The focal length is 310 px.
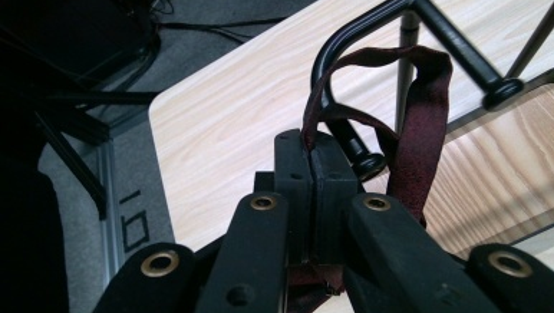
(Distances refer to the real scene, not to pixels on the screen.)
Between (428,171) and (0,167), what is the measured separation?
131.3 centimetres

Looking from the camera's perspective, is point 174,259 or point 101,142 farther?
point 101,142

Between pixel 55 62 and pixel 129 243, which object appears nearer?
pixel 129 243

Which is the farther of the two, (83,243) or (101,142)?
(101,142)

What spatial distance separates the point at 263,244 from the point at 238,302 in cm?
1.3

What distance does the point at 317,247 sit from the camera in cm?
8.8

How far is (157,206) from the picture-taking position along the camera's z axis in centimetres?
111.6

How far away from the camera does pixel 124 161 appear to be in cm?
125.1

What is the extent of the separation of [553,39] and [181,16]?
58.40 inches

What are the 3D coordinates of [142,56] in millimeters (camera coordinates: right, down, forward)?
(-607, -452, 1413)

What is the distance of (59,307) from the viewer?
40.54 inches

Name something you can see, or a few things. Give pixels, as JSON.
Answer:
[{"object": "dark red strap", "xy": [426, 119]}]

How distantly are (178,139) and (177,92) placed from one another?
0.234ft

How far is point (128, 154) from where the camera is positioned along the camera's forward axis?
1258 mm

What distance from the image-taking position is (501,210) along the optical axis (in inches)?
9.10

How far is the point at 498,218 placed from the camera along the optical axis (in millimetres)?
230

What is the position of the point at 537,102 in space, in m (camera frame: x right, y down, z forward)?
(0.211, -0.044, 0.248)

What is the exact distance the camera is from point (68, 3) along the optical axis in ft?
3.557
